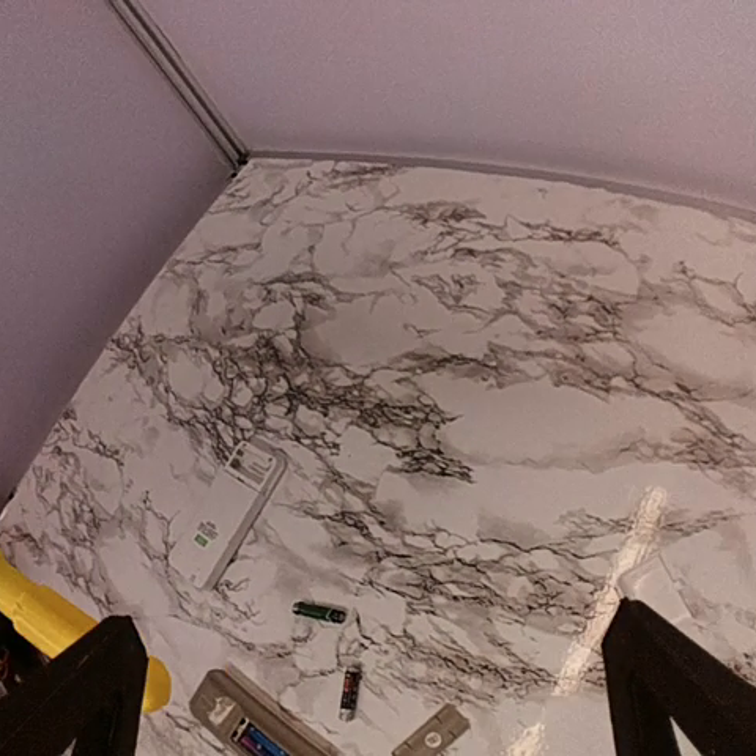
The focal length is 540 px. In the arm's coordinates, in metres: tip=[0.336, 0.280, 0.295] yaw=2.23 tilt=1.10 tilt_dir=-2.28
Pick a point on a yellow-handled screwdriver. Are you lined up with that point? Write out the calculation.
Yellow-handled screwdriver: pixel (46, 618)
Going straight down, the gripper lands at: (526, 674)
Offset right in the picture ~ -0.113 m
Offset up in the picture ~ 0.005 m
Picture right, in the arm's axes = (cos(yaw), sin(yaw)) = (cos(2.23), sin(2.23)) = (-0.612, 0.790)
Picture up, in the arm's axes = (-sin(yaw), cos(yaw)) = (-0.790, -0.612)
Move = offset right * picture right + offset up * picture up = -0.113 * (-0.612, 0.790) + 0.005 * (-0.790, -0.612) = (0.065, -0.092) m
New position = tip + move = (0.336, 0.280) + (0.065, -0.092) = (0.401, 0.188) m
Length of the move = sqrt(0.065**2 + (-0.092)**2) = 0.113 m
Lined up (within 0.02 m)? 0.113 >= 0.02, so no
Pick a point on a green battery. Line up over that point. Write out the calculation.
Green battery: pixel (322, 613)
Going straight down, the gripper lands at: (526, 674)
Offset right in the picture ~ -0.149 m
Offset up in the picture ~ 0.056 m
Picture right, in the arm's axes = (cos(yaw), sin(yaw)) = (cos(2.23), sin(2.23)) = (-0.612, 0.790)
Picture up, in the arm's axes = (-sin(yaw), cos(yaw)) = (-0.790, -0.612)
Move = offset right * picture right + offset up * picture up = -0.149 * (-0.612, 0.790) + 0.056 * (-0.790, -0.612) = (0.047, -0.152) m
New position = tip + move = (0.336, 0.280) + (0.047, -0.152) = (0.383, 0.128) m
Length of the move = sqrt(0.047**2 + (-0.152)**2) = 0.159 m
Already lined up (within 0.02 m)? 0.159 >= 0.02, so no
